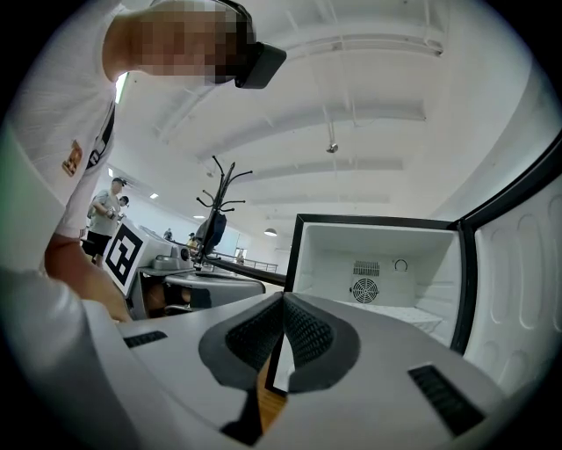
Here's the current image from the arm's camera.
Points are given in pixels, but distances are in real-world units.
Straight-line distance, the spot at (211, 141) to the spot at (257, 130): 1.70 metres.
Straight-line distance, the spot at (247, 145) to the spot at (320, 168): 2.41 metres.
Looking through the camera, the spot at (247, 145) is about 3.65 metres away.
